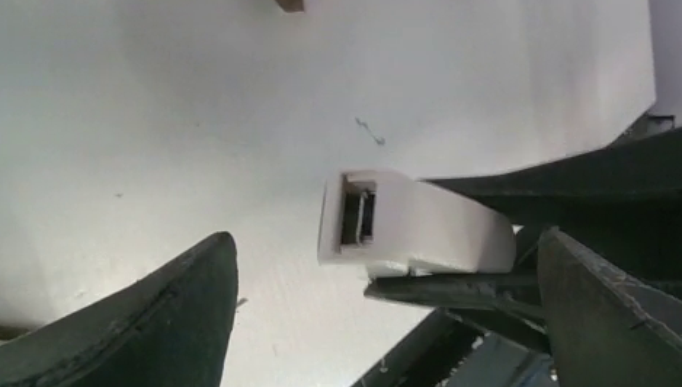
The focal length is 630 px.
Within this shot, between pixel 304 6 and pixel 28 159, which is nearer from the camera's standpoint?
pixel 28 159

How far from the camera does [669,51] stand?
708 mm

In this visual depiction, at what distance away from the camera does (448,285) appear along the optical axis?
19.0cm

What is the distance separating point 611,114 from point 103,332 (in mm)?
562

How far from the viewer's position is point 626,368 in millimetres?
92

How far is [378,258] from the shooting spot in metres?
0.168

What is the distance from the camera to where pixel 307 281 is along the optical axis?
0.266m

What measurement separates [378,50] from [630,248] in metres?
0.155

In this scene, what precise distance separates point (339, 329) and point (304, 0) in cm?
14.1

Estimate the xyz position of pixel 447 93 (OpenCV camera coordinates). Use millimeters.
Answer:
(59, -55, 344)

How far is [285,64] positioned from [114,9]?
0.239 ft

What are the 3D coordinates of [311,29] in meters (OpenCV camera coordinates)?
(-0.012, -0.069, 0.263)

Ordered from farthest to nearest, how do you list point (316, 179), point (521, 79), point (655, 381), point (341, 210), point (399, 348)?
point (521, 79) → point (399, 348) → point (316, 179) → point (341, 210) → point (655, 381)

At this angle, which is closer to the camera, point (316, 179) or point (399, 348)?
point (316, 179)

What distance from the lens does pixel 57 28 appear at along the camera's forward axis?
18.5 cm

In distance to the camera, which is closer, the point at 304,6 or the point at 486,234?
the point at 486,234

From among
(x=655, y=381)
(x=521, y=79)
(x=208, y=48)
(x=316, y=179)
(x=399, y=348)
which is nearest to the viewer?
(x=655, y=381)

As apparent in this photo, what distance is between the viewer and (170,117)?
0.703 feet

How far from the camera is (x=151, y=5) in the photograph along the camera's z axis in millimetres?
207

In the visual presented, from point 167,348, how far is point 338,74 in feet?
0.615

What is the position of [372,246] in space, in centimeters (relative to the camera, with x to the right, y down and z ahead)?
(0.9, 1.4, 16.9)

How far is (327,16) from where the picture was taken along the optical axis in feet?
0.885

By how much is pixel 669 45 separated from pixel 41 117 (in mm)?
723
